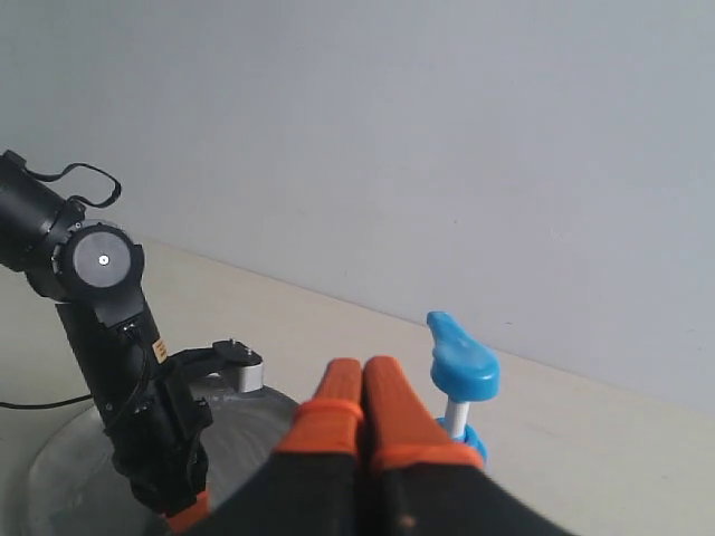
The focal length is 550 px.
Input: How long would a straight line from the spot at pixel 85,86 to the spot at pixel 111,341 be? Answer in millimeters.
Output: 737 mm or so.
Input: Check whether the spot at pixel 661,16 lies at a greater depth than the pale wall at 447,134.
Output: no
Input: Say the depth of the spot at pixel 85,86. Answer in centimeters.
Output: Depth: 94.7 cm.
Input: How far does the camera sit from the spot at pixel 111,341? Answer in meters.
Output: 0.363 m.
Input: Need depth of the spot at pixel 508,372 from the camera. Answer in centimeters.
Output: That's 71.6 cm.
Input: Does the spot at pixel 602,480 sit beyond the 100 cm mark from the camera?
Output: no
